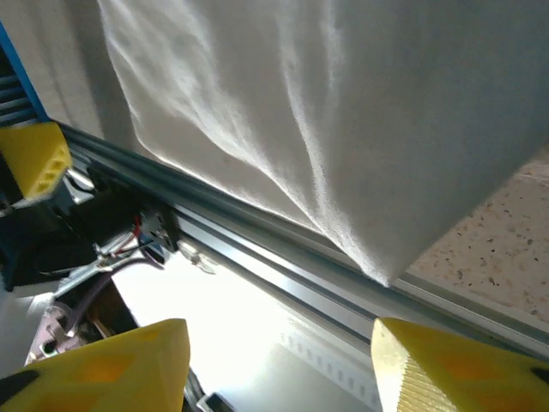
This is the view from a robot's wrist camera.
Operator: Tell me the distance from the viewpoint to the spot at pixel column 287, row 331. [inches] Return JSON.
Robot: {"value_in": 12.8}
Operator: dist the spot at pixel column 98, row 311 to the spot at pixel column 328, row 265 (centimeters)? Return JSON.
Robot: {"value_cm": 218.6}
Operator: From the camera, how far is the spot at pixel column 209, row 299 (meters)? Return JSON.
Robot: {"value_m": 0.430}
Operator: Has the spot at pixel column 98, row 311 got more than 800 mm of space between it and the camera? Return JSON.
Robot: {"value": true}
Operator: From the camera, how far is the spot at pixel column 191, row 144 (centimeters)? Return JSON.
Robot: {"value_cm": 24.4}
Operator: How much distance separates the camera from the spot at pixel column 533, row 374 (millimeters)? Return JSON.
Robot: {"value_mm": 61}
